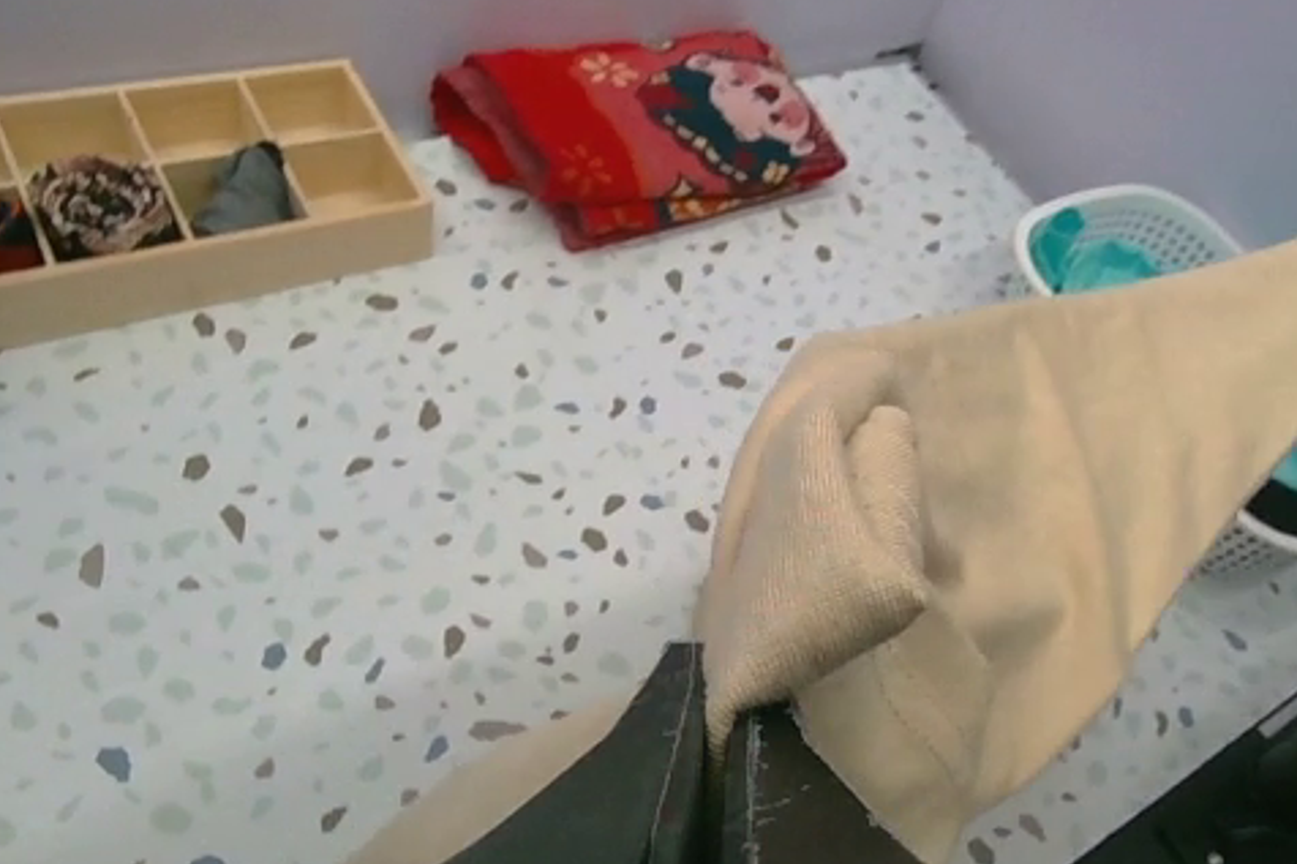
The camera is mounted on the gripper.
I'm curious how long the red patterned cloth at x=638, y=140 is. No need to be exact. Reply in plain English. I make the red patterned cloth at x=638, y=140 about 29 cm.
Which has the larger depth value, the compartmented wooden tray at x=366, y=219 or the tan cloth at x=971, y=505? Reply in plain English. It would be the compartmented wooden tray.
